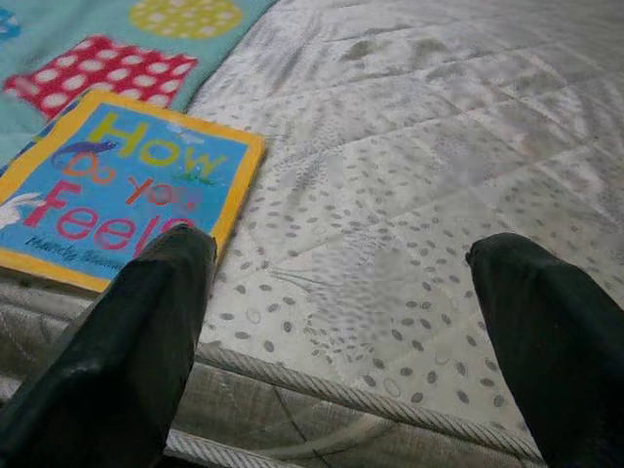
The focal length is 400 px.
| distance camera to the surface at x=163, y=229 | 0.28 metres. |
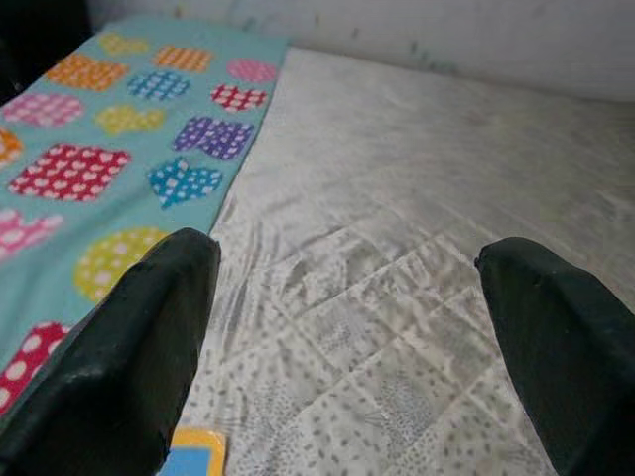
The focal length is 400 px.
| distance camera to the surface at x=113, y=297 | 0.06 metres. |
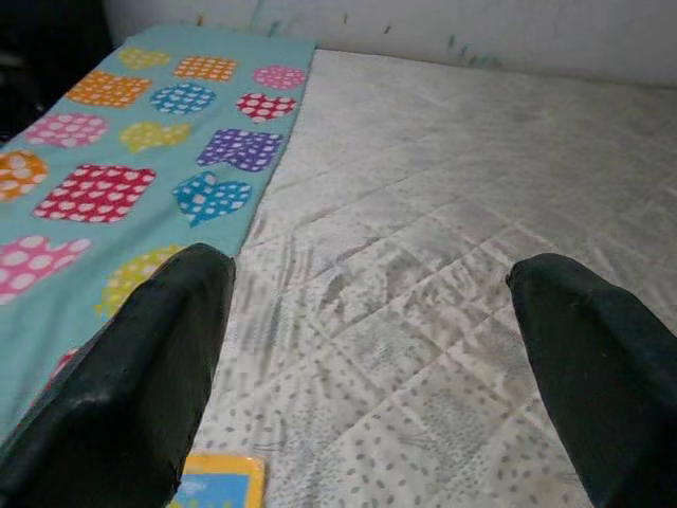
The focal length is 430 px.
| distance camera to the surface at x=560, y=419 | 0.08 metres. |
